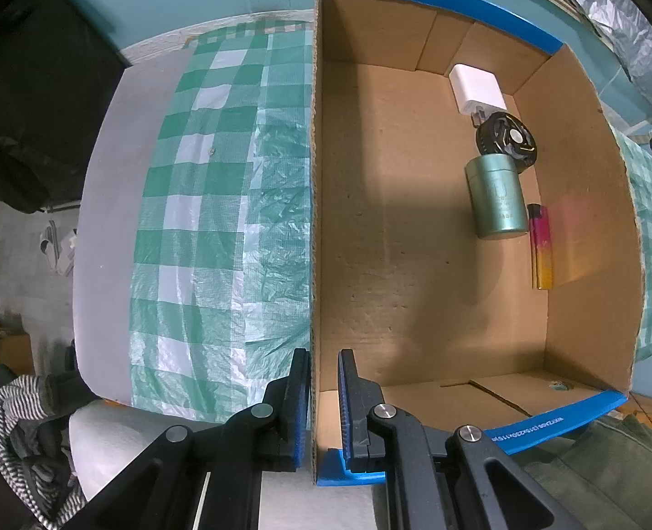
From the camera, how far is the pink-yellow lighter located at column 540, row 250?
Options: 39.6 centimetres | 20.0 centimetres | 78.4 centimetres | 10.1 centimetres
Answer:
20.0 centimetres
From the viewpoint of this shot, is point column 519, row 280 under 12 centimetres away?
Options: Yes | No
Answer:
No
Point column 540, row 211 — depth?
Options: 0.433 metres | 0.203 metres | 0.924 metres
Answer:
0.203 metres
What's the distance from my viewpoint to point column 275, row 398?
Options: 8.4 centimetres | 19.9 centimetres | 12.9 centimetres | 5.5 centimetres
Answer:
8.4 centimetres
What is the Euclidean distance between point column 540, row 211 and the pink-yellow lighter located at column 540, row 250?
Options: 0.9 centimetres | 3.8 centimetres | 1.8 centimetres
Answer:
3.8 centimetres
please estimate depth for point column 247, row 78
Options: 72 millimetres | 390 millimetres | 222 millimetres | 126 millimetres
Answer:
222 millimetres
